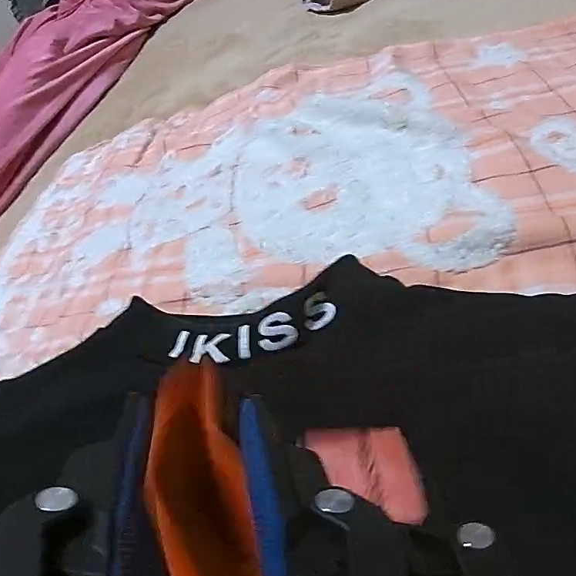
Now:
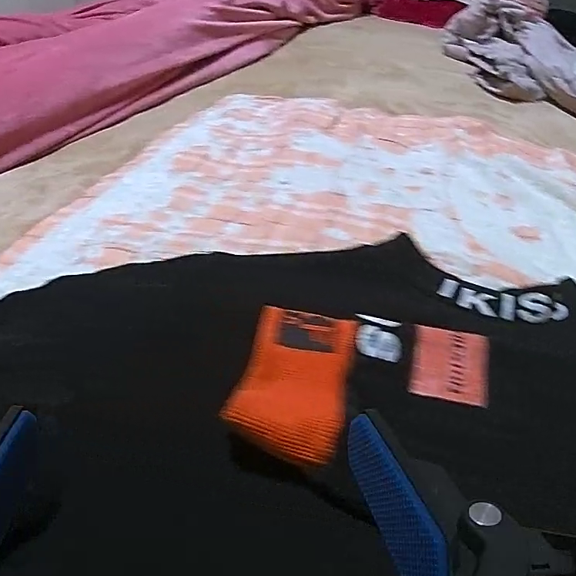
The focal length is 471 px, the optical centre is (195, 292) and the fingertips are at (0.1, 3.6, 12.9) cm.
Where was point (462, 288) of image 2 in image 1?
[196, 336]
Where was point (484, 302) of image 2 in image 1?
[217, 346]
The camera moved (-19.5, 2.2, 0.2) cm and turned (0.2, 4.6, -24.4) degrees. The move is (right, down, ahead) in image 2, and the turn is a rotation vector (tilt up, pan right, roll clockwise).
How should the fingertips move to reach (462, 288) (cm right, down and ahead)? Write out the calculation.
Same point in image 1: (196, 336)
Lens distortion: too large to triangulate
Depth by eye ≈ 25.7 cm
Right of the camera ≈ 16.5 cm
Down from the camera ≈ -0.3 cm
Offset = (right, down, depth) - fingertips = (16.5, -0.3, 25.7) - (0.1, 3.6, 12.9) = (16.4, -3.9, 12.8) cm
Between the fingers? no
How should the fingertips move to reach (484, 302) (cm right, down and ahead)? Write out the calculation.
Same point in image 1: (217, 346)
Lens distortion: too large to triangulate
Depth by eye ≈ 24.5 cm
Right of the camera ≈ 17.4 cm
Down from the camera ≈ 0.6 cm
Offset = (right, down, depth) - fingertips = (17.4, 0.6, 24.5) - (0.1, 3.6, 12.9) = (17.3, -3.0, 11.6) cm
Between the fingers? no
